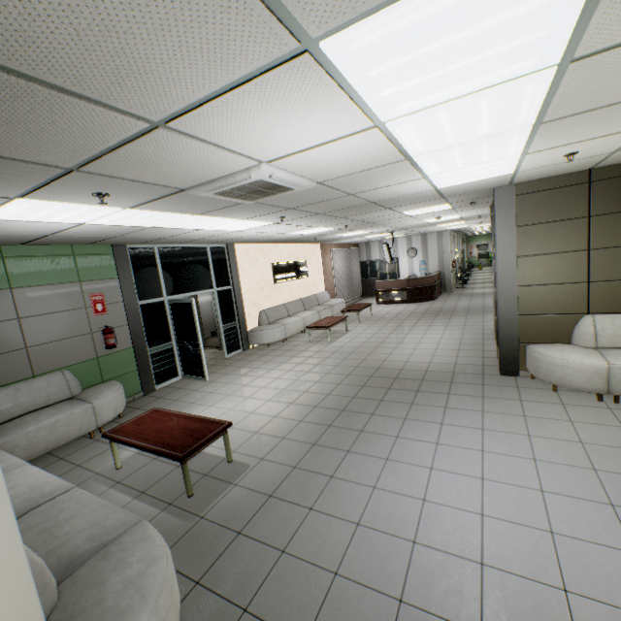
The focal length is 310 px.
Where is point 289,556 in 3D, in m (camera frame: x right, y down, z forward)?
(-0.18, 2.08, 2.63)

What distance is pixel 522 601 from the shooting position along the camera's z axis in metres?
2.10

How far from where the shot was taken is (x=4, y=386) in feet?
16.0

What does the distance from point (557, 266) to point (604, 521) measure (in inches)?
148

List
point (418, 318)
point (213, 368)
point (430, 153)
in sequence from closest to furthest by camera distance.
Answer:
point (430, 153)
point (213, 368)
point (418, 318)

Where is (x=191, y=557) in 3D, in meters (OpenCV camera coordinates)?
(-1.05, 2.17, 2.73)

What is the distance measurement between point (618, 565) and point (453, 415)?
2.28m

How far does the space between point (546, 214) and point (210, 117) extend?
5374 mm

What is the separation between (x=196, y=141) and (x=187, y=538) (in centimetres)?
342

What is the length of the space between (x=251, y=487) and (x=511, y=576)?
8.13 feet

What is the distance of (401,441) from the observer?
13.2 ft

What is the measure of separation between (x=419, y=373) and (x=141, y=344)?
5.96 m

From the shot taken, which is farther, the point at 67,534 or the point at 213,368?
the point at 213,368

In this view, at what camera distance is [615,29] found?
142 centimetres

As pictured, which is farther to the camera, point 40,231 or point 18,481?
point 40,231

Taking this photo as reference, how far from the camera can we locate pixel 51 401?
5.16 meters

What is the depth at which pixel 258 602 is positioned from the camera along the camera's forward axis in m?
2.29

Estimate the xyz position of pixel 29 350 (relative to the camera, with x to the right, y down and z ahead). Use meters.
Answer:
(-4.68, 0.67, 5.18)

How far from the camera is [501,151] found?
3.14m

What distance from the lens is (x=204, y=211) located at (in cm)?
423

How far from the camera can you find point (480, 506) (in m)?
2.89

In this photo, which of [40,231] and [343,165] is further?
[40,231]

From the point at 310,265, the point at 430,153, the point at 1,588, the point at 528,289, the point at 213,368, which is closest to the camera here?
the point at 1,588
